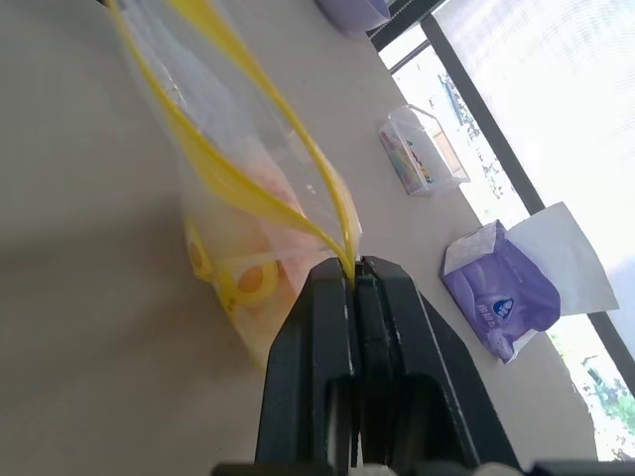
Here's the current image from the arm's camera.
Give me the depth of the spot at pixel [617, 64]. I'd say 26.9in.
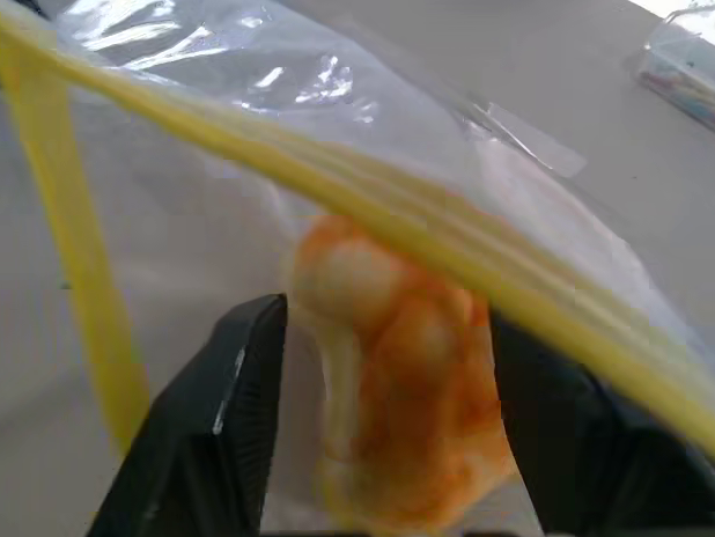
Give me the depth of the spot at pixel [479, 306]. I'd say 3.8in.
